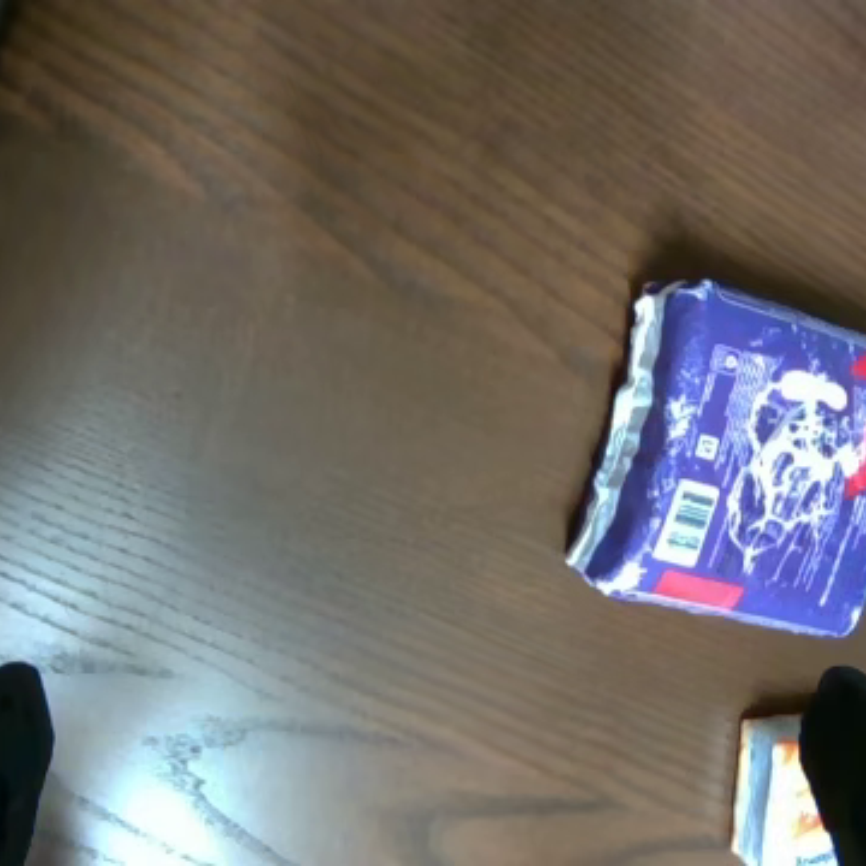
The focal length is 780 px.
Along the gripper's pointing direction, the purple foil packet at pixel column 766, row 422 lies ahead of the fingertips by 20.3 cm.
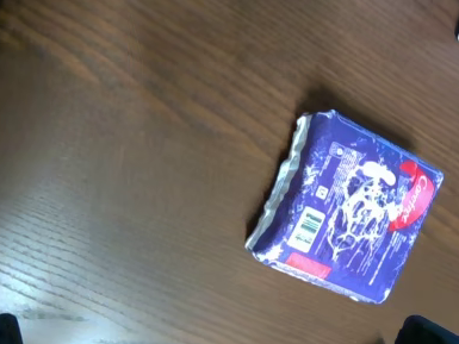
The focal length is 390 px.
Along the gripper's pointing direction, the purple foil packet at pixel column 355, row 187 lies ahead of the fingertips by 20.3 cm.
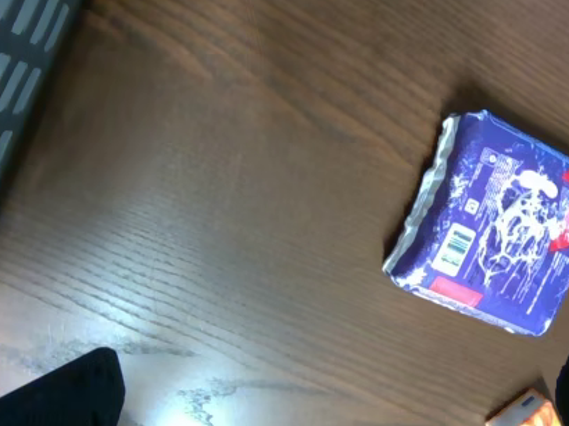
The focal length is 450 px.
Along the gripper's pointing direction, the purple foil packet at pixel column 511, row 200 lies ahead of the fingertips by 20.3 cm.
